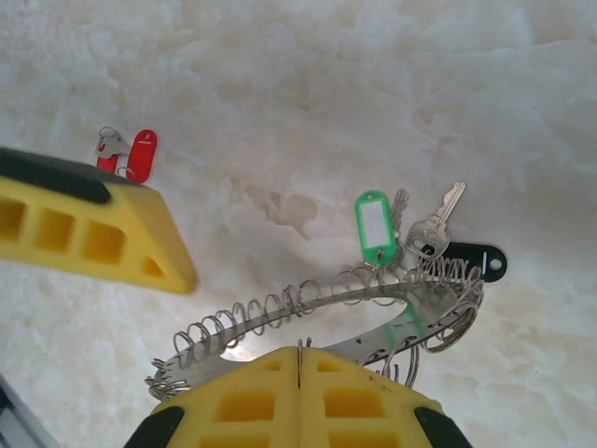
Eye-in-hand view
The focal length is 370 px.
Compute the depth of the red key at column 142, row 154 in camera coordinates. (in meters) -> Roughly 0.317 m.
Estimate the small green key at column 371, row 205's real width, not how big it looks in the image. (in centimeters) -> Roughly 2.2 cm.
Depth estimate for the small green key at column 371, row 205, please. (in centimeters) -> Roughly 24.4 cm.
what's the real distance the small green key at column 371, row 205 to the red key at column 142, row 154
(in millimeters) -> Roughly 204 mm.
